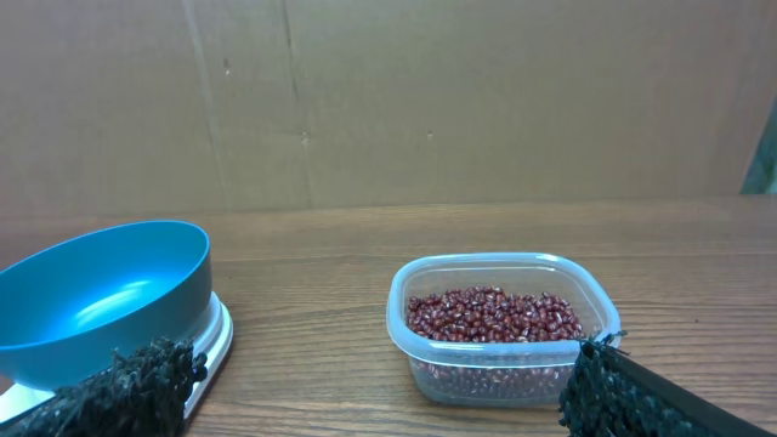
For the scale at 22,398, what's the left/right correction for the gripper (mm)? A rough figure will do.
Answer:
left 277
Lateral shift needed to align the end effector with the bowl at 109,291 (mm)? A rough figure will do.
Answer:
left 262
What's the vertical misalignment between the gripper heading and the scale, seen in the wrist cam (mm)? A rough figure will do.
Answer:
down 179
Robot self-check: advance 210 mm in gripper direction; still short of the scale? (Y/N)
Answer:
N.
Is the bowl at 109,291 still farther away than 130 mm along the line the tool tip is pointing? (Y/N)
Answer:
Y.
